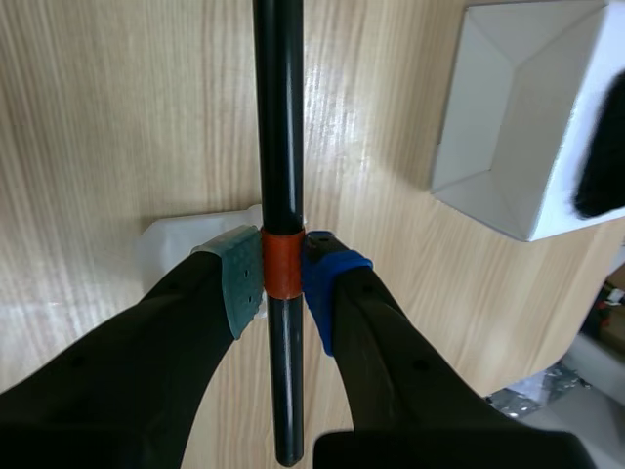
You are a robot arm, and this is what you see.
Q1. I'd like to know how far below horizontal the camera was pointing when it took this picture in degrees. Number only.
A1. 52

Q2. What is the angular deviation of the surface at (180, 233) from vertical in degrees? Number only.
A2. 43

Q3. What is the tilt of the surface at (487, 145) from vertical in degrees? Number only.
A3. 1

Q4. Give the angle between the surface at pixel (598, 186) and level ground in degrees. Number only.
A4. 25

